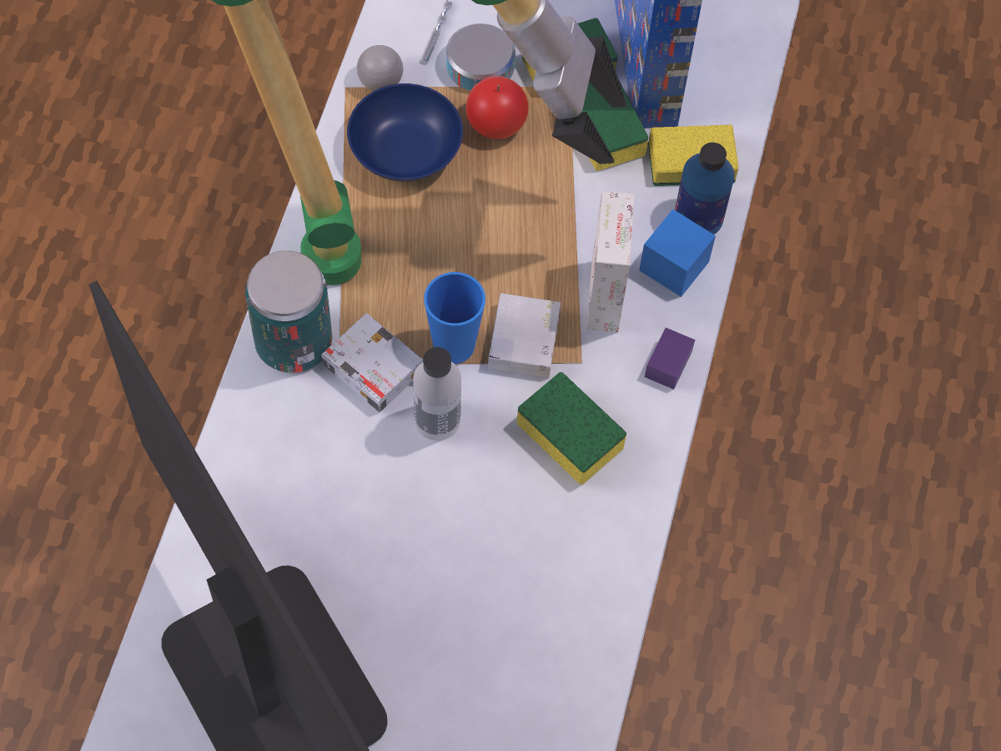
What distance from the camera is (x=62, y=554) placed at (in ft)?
8.95

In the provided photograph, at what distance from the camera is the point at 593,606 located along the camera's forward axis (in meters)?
2.03

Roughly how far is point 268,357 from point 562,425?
1.115ft

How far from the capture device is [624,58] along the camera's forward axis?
7.700 feet

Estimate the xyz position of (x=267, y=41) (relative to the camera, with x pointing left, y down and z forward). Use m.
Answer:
(0.222, -0.317, 1.795)

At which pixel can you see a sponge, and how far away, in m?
(570, 427), 2.078 m

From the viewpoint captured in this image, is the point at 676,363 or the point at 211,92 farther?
the point at 211,92

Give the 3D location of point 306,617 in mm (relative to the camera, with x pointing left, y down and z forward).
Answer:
(205, 256, 2001)

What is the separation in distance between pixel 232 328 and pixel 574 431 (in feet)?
3.20

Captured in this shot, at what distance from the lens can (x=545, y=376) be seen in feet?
7.04

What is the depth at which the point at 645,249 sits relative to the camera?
217.2cm

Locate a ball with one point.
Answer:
[379,67]

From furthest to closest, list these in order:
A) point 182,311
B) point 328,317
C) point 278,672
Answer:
point 182,311 → point 328,317 → point 278,672

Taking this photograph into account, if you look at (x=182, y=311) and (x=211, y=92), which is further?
(x=211, y=92)

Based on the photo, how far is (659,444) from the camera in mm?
2115

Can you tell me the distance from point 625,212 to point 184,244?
1.10 m

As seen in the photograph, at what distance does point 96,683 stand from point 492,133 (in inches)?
38.94

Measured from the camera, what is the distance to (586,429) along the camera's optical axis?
2077mm

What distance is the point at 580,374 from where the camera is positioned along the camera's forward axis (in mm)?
2153
